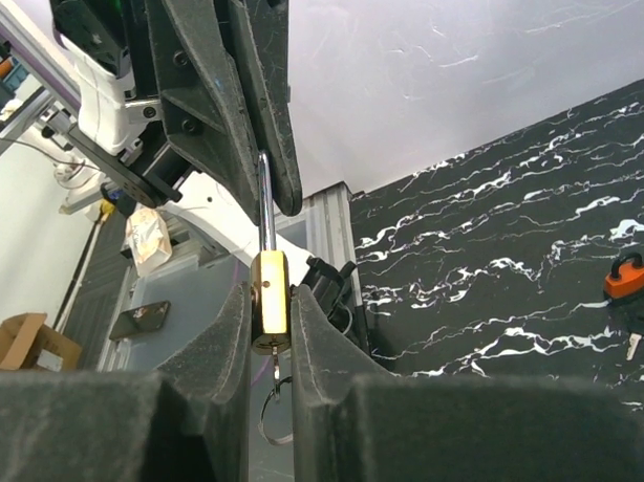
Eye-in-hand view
pixel of the shackle:
(264, 205)
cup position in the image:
Not in frame
